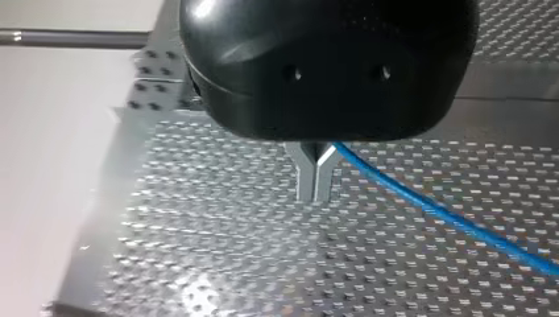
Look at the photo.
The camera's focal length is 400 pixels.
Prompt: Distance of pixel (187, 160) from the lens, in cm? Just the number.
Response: 49.9

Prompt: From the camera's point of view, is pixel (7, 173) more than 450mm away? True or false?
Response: true

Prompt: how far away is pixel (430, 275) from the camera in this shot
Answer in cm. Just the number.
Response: 40.6

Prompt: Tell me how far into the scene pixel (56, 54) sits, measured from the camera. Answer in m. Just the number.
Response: 0.665

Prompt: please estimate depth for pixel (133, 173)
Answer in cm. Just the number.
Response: 49.9

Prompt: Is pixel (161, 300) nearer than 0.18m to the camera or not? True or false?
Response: false

